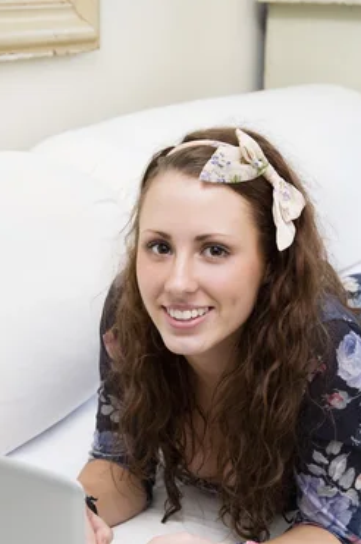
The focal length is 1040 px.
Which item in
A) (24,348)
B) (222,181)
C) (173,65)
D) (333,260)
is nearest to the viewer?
(222,181)

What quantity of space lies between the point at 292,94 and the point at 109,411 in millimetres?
1133

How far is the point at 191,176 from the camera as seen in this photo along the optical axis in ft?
3.80

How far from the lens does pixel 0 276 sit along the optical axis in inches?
54.1

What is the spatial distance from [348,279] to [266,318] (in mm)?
532

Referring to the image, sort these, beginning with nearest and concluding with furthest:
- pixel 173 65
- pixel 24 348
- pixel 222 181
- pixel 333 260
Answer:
1. pixel 222 181
2. pixel 24 348
3. pixel 333 260
4. pixel 173 65

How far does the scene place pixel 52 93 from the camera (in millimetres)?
1971

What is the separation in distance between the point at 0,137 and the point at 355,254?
0.76m

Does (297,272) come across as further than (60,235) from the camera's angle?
No

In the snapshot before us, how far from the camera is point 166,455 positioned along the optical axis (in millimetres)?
1309

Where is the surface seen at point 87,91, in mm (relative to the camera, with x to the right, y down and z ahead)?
(-184, -357, 2065)

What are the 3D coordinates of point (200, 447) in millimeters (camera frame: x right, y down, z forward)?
(25, 223, 1311)

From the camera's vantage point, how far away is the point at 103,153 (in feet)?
5.84

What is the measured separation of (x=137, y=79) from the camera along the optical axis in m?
2.20

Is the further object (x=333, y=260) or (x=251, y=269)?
(x=333, y=260)

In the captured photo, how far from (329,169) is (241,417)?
3.09 feet

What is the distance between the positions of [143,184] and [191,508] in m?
0.43

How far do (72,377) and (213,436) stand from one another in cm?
28

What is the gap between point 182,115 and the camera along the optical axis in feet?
6.45

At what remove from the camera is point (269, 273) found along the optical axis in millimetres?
1202

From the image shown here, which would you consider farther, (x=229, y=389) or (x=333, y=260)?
(x=333, y=260)

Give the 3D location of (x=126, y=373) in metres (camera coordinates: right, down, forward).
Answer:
(-0.07, 0.12, 1.28)

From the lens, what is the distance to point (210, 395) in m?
1.29
